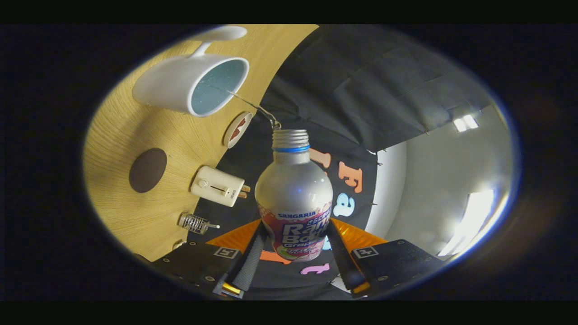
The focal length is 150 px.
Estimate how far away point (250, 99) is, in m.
0.563
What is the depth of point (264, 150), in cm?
92.3
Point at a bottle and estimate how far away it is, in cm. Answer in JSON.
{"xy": [294, 190], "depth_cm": 9.6}
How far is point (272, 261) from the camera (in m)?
0.714
